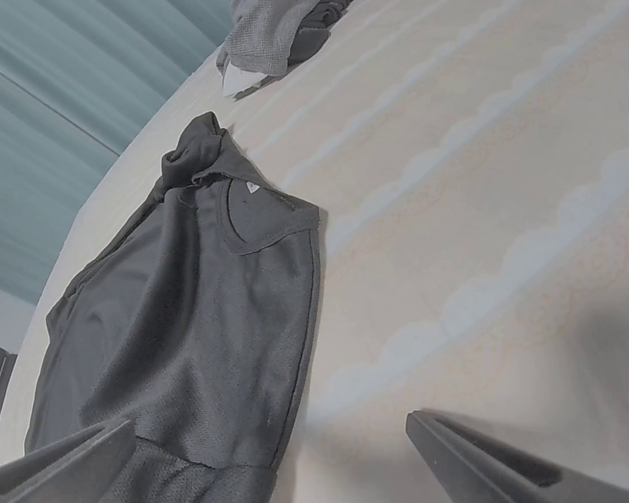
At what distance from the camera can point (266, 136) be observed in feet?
0.920

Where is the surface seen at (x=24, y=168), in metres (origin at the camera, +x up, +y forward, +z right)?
(0.527, 1.210, -1.645)

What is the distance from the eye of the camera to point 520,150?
0.411 feet

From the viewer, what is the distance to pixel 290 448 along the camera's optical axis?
11.3cm

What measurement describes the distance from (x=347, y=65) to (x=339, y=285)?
229 mm

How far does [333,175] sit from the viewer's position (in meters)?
0.193

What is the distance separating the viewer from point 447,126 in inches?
6.24

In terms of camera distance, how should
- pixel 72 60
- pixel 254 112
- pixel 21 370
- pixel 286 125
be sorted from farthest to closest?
pixel 72 60, pixel 21 370, pixel 254 112, pixel 286 125

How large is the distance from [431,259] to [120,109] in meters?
1.729

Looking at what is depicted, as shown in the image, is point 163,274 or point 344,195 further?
point 163,274

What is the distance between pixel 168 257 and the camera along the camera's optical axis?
218 mm

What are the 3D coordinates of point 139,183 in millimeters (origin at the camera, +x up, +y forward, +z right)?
(144, 534, -348)

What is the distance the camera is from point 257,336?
0.498 feet

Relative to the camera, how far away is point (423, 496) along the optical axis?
3.15 inches

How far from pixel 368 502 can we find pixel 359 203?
0.140 meters

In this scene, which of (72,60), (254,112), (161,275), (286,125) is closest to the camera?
(161,275)

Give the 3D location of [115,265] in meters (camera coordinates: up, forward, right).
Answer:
(-0.017, 0.359, -0.275)

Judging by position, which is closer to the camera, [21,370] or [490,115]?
[490,115]

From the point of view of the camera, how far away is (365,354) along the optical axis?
12.0cm

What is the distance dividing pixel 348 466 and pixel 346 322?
60 mm

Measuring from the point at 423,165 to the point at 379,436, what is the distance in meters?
0.129

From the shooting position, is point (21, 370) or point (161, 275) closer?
point (161, 275)

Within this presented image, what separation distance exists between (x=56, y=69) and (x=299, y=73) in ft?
5.158
